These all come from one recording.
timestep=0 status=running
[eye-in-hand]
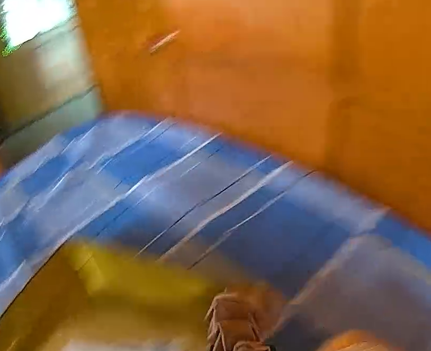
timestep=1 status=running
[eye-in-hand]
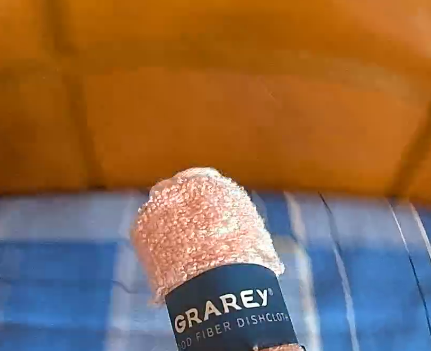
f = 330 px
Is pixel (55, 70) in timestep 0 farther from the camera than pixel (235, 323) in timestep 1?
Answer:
yep
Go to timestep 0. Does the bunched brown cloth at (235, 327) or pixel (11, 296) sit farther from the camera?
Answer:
pixel (11, 296)
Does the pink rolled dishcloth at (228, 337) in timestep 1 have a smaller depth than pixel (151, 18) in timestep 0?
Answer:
yep
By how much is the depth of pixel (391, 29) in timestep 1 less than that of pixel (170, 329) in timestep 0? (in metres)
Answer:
0.044 metres
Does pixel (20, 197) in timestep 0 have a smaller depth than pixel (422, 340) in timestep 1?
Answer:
nope
